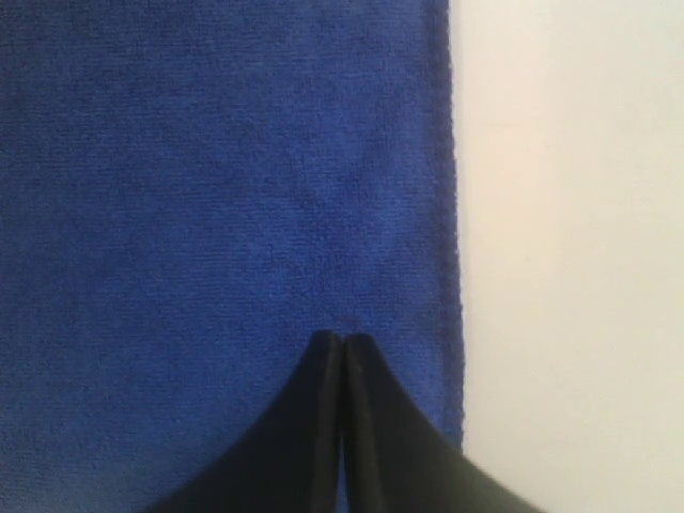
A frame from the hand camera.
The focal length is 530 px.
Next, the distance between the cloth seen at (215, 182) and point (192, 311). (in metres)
0.036 m

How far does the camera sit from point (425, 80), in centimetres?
14.2 cm

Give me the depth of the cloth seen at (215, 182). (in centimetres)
14.2 cm

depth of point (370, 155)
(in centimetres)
14.3 cm

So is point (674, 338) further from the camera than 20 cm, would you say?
No

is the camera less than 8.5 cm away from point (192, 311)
No

